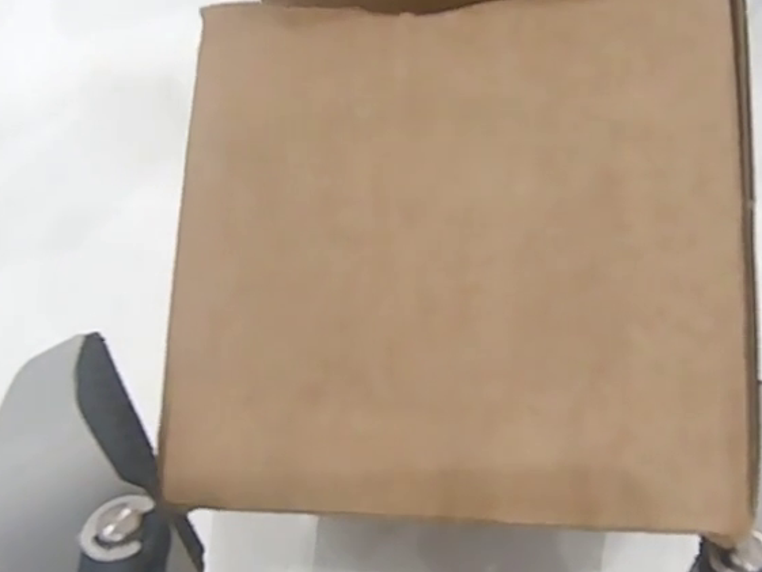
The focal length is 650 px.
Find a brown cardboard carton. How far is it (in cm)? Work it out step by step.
Pixel: (465, 266)
Endpoints: (191, 137), (750, 168)
Size in the image = √((750 - 191)² + (168 - 137)²) = 560 px
True size ≈ 8.0 cm
Distance = focal length · true size / size in the image = 650 · 8.0 / 560 = 9.3 cm
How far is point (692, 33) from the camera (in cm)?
8.9
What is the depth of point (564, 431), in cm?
8.4
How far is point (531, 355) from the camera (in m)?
0.087
